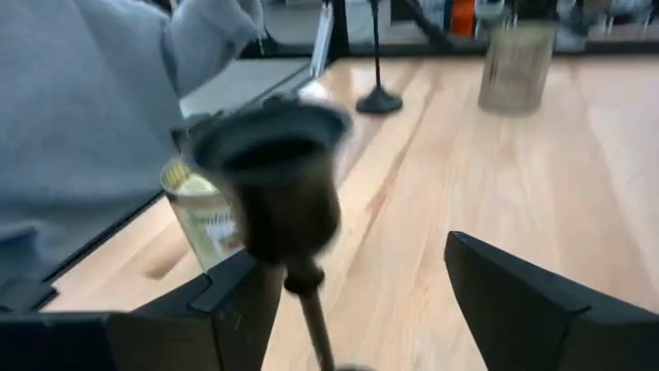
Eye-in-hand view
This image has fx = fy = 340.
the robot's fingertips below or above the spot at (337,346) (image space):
above
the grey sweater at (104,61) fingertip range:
41.2 centimetres
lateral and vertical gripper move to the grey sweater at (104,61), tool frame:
26.9 centimetres left / 5.8 centimetres up
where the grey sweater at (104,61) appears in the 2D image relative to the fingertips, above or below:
above
